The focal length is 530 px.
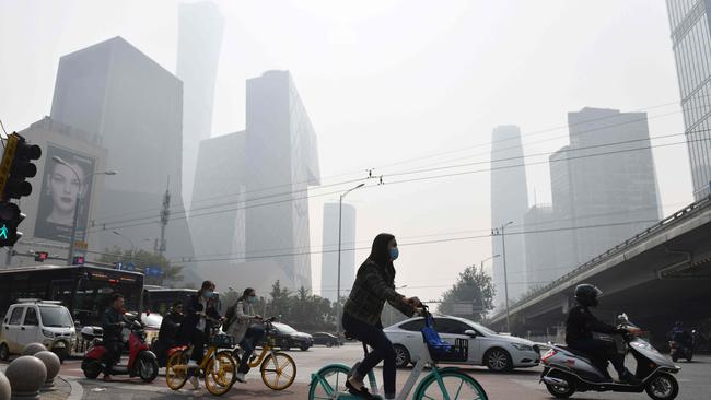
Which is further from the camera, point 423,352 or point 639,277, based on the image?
point 639,277

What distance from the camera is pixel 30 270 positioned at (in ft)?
61.2

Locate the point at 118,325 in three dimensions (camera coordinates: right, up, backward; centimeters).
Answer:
(-462, -244, -1030)

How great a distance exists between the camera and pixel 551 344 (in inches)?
335

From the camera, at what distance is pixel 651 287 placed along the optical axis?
34.9 meters

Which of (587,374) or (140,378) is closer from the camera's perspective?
(587,374)

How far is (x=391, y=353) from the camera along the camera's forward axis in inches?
186

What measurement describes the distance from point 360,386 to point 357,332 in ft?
1.52

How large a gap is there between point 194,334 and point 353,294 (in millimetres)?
4953

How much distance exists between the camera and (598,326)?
24.6 feet

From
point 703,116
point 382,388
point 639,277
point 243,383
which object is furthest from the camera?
point 703,116

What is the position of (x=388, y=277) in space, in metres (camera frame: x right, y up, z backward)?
(0.31, -0.71, -4.90)

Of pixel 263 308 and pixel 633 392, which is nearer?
pixel 633 392

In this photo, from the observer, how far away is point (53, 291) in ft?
58.7

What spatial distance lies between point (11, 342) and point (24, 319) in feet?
2.68

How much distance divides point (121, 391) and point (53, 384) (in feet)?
3.41

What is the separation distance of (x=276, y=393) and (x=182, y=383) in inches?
61.0

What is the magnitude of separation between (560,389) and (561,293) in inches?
1715

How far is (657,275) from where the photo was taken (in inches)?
1181

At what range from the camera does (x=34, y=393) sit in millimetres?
6574

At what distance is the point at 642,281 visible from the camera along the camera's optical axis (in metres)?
32.1

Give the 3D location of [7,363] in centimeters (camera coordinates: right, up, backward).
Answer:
(-901, -423, -1367)

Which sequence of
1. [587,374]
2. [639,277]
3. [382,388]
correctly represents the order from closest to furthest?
[382,388]
[587,374]
[639,277]
